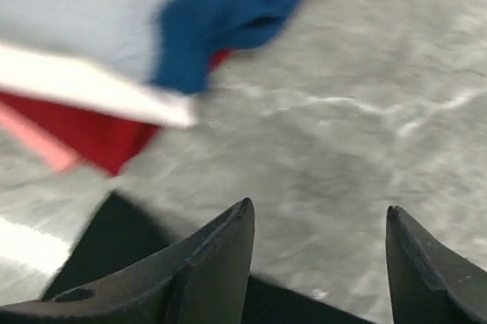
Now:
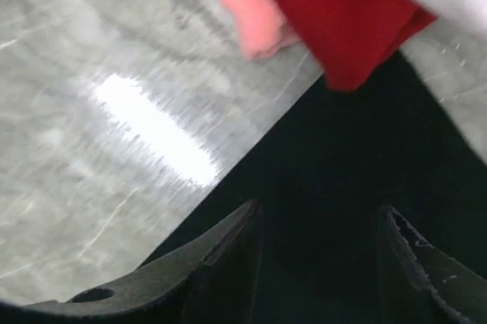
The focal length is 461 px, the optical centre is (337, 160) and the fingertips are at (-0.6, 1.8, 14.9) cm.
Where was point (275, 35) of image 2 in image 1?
[71, 157]
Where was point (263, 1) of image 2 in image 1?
[53, 140]
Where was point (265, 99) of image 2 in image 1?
[81, 196]
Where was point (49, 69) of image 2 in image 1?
out of view
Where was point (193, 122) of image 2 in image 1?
[37, 226]
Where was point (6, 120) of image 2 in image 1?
out of view
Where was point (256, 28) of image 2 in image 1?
[56, 156]
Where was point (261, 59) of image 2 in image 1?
[66, 173]
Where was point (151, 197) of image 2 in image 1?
[20, 287]
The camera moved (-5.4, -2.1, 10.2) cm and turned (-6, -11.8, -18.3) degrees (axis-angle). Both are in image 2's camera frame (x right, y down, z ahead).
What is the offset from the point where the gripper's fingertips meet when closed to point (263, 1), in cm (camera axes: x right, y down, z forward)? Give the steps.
Match in image 1: (53, 140)
Lens distortion: small
Corrected for the turn = (53, 140) rotated by (6, 11.8, 18.3) degrees = (191, 28)
Shift in x = 191 - 263 = -72 px
Pixels from centre = 191 - 337 = -146 px
Depth = (focal length * move right - pixels from centre * move ahead) / shift = (461 * (-5.4) - (-146) * 10.2) / (-72) = (-2489.4 - (-1489.2)) / (-72) = -1000.2 / (-72) = 13.9 cm
Right of the camera = (x - centre x) * depth / focal length = (263 - 337) * 13.9 / 461 = -2.2 cm
Down from the camera = (y - centre y) * depth / focal length = (1 - 160) * 13.9 / 461 = -4.8 cm
Offset = (right, down, depth) - fingertips = (-2.2, -4.8, 13.9) - (-0.6, 1.8, 14.9) = (-1.6, -6.6, -1.0) cm
Would the fingertips close on that exact spot? no
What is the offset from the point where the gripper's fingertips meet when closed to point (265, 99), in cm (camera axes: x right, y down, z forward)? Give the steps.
Match in image 1: (81, 196)
Lens distortion: small
Corrected for the turn = (81, 196) rotated by (6, 11.8, 18.3) degrees = (200, 86)
Shift in x = 200 - 265 = -65 px
Pixels from centre = 200 - 337 = -137 px
Depth = (focal length * move right - pixels from centre * move ahead) / shift = (461 * (-5.4) - (-137) * 10.2) / (-65) = (-2489.4 - (-1397.4)) / (-65) = -1092 / (-65) = 16.8 cm
Right of the camera = (x - centre x) * depth / focal length = (265 - 337) * 16.8 / 461 = -2.6 cm
Down from the camera = (y - centre y) * depth / focal length = (99 - 160) * 16.8 / 461 = -2.2 cm
Offset = (right, down, depth) - fingertips = (-2.6, -2.2, 16.8) - (-0.6, 1.8, 14.9) = (-2.0, -4.0, 1.9) cm
Would the fingertips close on that exact spot? no
